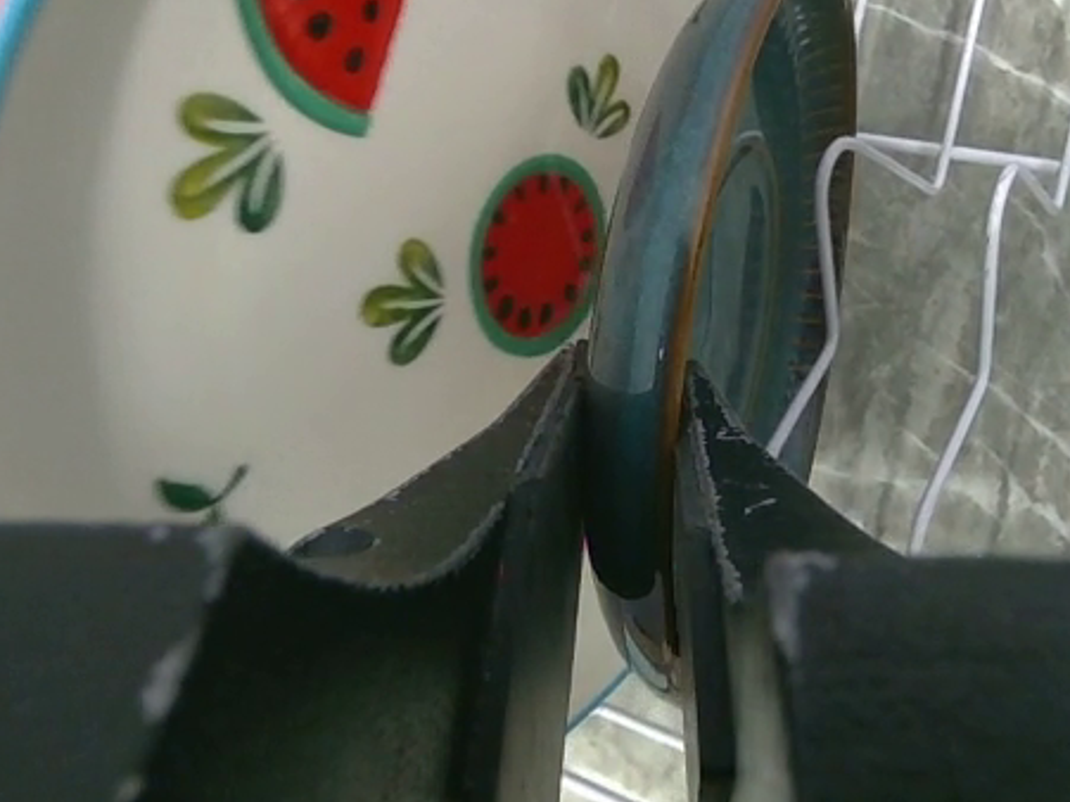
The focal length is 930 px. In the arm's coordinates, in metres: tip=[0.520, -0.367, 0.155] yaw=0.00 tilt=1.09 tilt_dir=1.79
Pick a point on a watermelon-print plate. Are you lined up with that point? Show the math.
Watermelon-print plate: pixel (319, 69)
Where the gripper would land, going straight down: (791, 395)
Offset right in the picture ≈ -0.037 m
Offset up in the picture ≈ 0.044 m
Picture right, in the arm's axes = (cos(yaw), sin(yaw)) = (cos(0.00), sin(0.00)) = (1.000, 0.000)
Picture up, in the arm's axes = (-sin(yaw), cos(yaw)) = (0.000, 1.000)
Move = offset right × picture right + offset up × picture up = -0.037 × (1.000, 0.000) + 0.044 × (0.000, 1.000) = (-0.037, 0.044) m
Goal = tip + move = (0.520, -0.367) + (-0.037, 0.044) = (0.483, -0.323) m
Distance to move = √((-0.037)² + 0.044²) = 0.057 m
Lined up (within 0.02 m)? 0.057 ≥ 0.02, so no
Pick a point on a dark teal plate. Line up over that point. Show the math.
Dark teal plate: pixel (781, 100)
Where the gripper would land, going straight down: (791, 395)
Offset right in the picture ≈ 0.009 m
Offset up in the picture ≈ 0.063 m
Picture right, in the arm's axes = (cos(yaw), sin(yaw)) = (cos(0.00), sin(0.00)) = (1.000, 0.000)
Picture up, in the arm's axes = (-sin(yaw), cos(yaw)) = (0.000, 1.000)
Move = offset right × picture right + offset up × picture up = 0.009 × (1.000, 0.000) + 0.063 × (0.000, 1.000) = (0.009, 0.063) m
Goal = tip + move = (0.520, -0.367) + (0.009, 0.063) = (0.529, -0.304) m
Distance to move = √(0.009² + 0.063²) = 0.064 m
Already lined up (within 0.02 m)? 0.064 ≥ 0.02, so no
